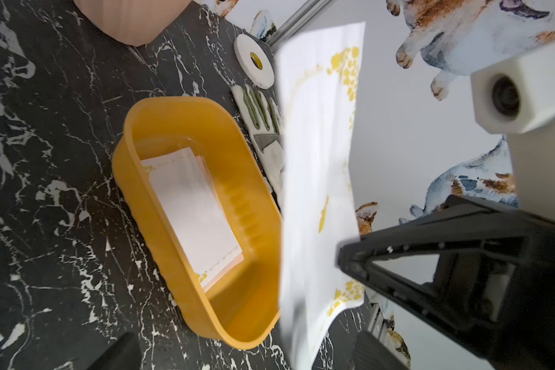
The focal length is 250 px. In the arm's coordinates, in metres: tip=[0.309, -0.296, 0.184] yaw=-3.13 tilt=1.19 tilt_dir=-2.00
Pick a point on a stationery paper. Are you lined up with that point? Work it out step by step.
Stationery paper: at (182, 185)
Going straight down, the gripper lands at: (88, 353)
Gap right in the image ≈ 0.042 m
Gap up in the image ≈ 0.155 m
Image right, in the arm's axes = (cos(yaw), sin(yaw)) = (cos(-3.13), sin(-3.13)) = (-1.000, -0.012)
Image up, in the arm's axes = (-sin(yaw), cos(yaw)) = (0.012, -1.000)
Move = gap right · image right + gap up · image up = 0.042 · (-1.000, -0.012) + 0.155 · (0.012, -1.000) = (-0.040, -0.156) m
New position = tip + move = (0.309, -0.296) + (-0.040, -0.156) = (0.269, -0.452) m
Length of the move = √((-0.040)² + (-0.156)²) = 0.161 m
Lined up (within 0.02 m)? 0.161 ≥ 0.02, so no
